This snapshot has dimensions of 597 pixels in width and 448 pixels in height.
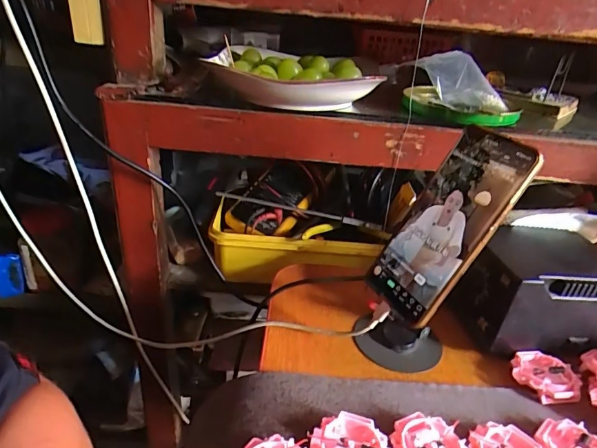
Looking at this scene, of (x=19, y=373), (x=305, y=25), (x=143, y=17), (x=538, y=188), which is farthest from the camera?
(x=538, y=188)

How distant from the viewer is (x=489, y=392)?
0.364 metres

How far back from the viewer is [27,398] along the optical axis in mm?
276

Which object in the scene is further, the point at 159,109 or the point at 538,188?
the point at 538,188

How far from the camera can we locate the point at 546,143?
0.456m

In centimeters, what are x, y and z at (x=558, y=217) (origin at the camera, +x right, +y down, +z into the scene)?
(28.8, -0.7, 47.9)

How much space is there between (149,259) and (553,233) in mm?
477

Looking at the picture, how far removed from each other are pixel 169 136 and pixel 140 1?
12.7 centimetres

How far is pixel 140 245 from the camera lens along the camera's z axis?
52.9 cm

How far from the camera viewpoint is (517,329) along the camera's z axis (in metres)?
0.390

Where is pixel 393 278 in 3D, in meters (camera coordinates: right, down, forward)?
(0.084, 0.047, 0.378)

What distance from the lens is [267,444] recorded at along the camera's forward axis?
0.286 metres

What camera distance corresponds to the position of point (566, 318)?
1.274 ft

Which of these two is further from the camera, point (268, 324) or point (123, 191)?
point (123, 191)

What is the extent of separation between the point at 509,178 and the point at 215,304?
1.961 feet

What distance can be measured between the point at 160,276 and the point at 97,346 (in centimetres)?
45.1

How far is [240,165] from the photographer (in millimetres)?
756

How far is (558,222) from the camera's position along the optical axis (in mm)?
481

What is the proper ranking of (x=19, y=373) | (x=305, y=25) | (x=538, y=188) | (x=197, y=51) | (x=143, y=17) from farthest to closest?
(x=538, y=188) > (x=197, y=51) > (x=305, y=25) > (x=143, y=17) > (x=19, y=373)

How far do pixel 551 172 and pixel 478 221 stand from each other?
204 mm

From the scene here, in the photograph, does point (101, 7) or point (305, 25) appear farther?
point (305, 25)

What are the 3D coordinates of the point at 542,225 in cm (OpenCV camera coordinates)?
(27.0, 0.2, 47.9)

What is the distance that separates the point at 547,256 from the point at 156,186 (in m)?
0.469
